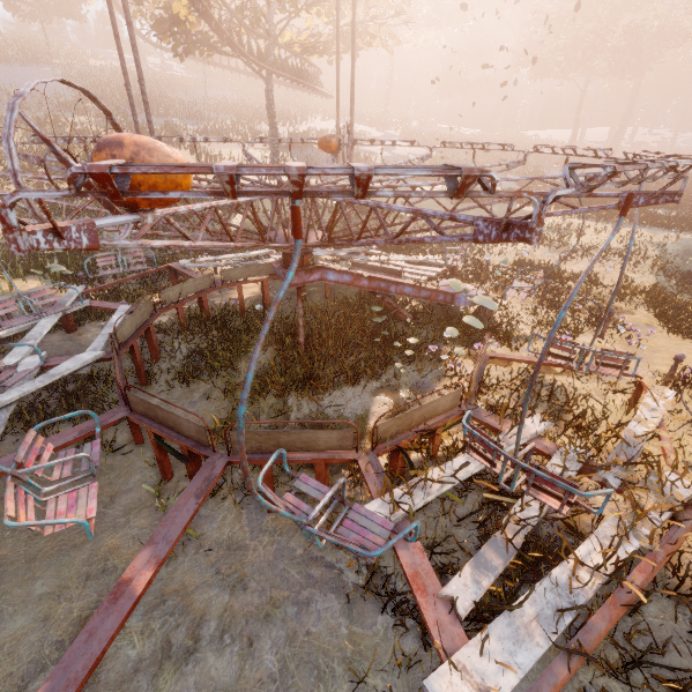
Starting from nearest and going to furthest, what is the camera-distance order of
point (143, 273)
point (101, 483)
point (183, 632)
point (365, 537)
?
point (365, 537) → point (183, 632) → point (101, 483) → point (143, 273)

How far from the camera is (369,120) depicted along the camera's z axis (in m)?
48.7

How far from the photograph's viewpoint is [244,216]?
13.8 ft

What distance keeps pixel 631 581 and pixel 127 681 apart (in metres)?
4.66

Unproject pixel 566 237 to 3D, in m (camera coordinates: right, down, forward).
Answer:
(9.53, -4.71, 15.84)

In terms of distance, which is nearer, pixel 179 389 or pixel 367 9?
pixel 179 389

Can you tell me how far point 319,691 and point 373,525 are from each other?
5.14 feet

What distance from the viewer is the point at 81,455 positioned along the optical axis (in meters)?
3.39

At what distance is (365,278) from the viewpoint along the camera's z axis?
295 inches

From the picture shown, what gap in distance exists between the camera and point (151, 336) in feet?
25.6

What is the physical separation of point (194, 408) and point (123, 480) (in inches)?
69.8

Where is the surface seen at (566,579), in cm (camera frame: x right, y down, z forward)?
(195, 206, 331)

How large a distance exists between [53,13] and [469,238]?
66638 millimetres

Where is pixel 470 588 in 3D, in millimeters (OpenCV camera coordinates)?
(1081, 2101, 3251)

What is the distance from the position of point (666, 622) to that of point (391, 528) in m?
3.13

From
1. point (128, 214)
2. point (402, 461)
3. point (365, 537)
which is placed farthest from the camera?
point (402, 461)

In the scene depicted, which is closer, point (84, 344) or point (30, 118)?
point (84, 344)

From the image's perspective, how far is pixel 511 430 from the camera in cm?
476

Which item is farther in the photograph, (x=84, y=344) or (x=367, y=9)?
(x=367, y=9)

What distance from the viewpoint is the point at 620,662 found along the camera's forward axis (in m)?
3.44

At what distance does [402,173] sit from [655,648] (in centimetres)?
449

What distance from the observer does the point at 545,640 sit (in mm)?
2913

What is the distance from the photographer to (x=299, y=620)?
376cm
